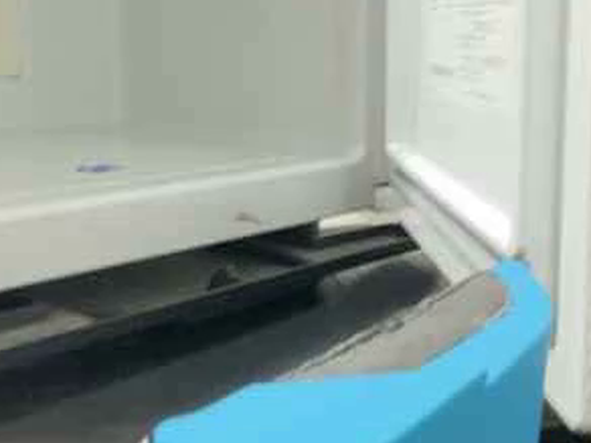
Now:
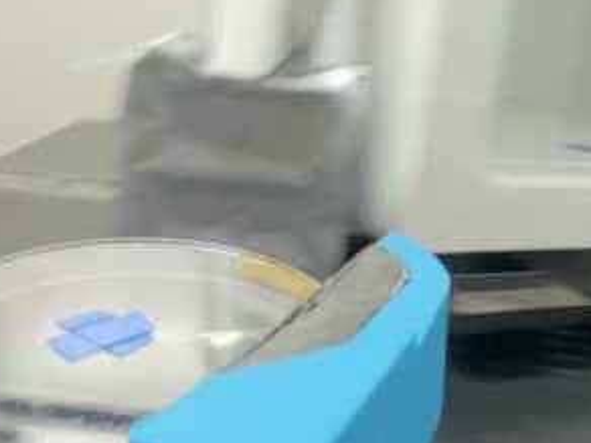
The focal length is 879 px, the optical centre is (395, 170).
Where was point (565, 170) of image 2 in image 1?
[51, 196]
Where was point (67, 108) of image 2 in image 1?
out of view
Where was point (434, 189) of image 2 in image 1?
out of view
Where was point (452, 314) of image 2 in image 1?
out of view
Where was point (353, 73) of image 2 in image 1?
out of view
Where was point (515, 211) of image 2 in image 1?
out of view
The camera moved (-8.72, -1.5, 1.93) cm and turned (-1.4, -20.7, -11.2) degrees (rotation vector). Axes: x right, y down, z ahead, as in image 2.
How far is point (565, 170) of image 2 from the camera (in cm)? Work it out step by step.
Match in image 1: (51, 196)
Lens distortion: small
With the camera's turn undone = (51, 196) rotated by (1.4, 20.7, 11.2) degrees = (386, 141)
Shift in x = 386 - 565 = -179 px
Pixels from centre = 386 - 395 = -9 px
Depth = (focal length * move right - pixels from centre * move ahead) / shift = (879 * (-8.72) - (-9) * 1.93) / (-179) = (-7664.88 - (-17.37)) / (-179) = -7647.51 / (-179) = 42.7 cm
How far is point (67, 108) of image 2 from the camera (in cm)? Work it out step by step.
Match in image 1: out of view, so can't triangulate
Depth by eye: about 121.9 cm
